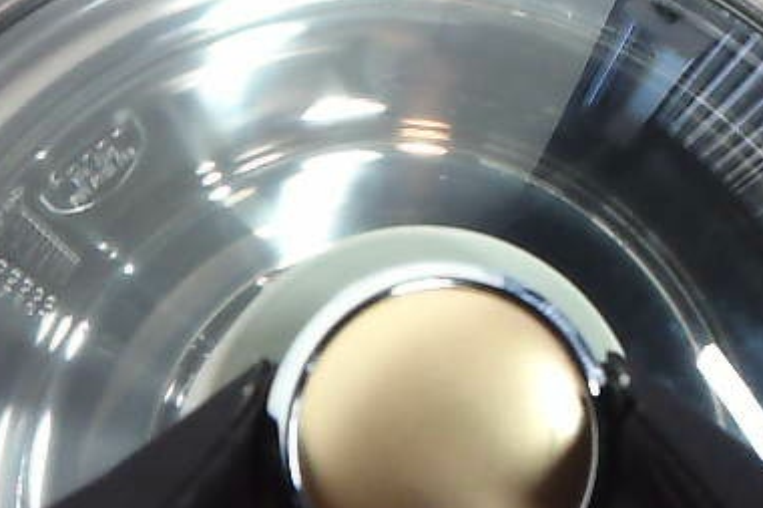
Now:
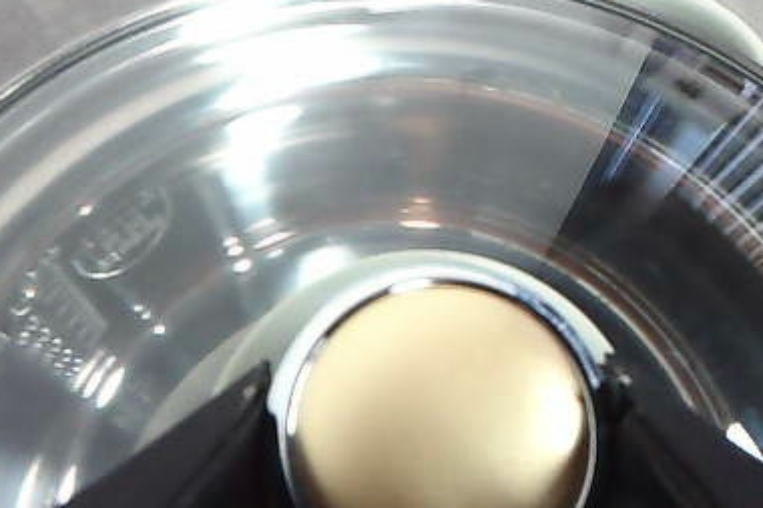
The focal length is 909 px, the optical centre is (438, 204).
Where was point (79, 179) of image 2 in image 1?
[44, 117]
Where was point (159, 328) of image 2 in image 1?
[138, 272]
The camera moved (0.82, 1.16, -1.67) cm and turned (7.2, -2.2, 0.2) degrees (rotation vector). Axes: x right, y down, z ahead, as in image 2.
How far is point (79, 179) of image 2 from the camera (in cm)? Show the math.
Same point in image 1: (44, 117)
Lens distortion: small
Without the rotation = (44, 117) rotated by (-7.2, 2.2, -0.2) degrees = (86, 233)
Disparity in y = 233 - 179 = 54 px
Pixels from centre = 233 - 204 = 29 px
Depth = (focal length * move down - pixels from centre * move ahead) / disparity = (909 * 1.16 - 29 * (-1.67)) / 54 = (1054.44 - (-48.43)) / 54 = 1102.87 / 54 = 20.4 cm
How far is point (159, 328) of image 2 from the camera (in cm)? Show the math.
Same point in image 1: (138, 272)
Lens distortion: small
Without the rotation = (138, 272) rotated by (-7.2, 2.2, -0.2) degrees = (172, 388)
Disparity in y = 388 - 328 = 60 px
Pixels from centre = 388 - 204 = 184 px
Depth = (focal length * move down - pixels from centre * move ahead) / disparity = (909 * 1.16 - 184 * (-1.67)) / 60 = (1054.44 - (-307.28)) / 60 = 1361.72 / 60 = 22.7 cm
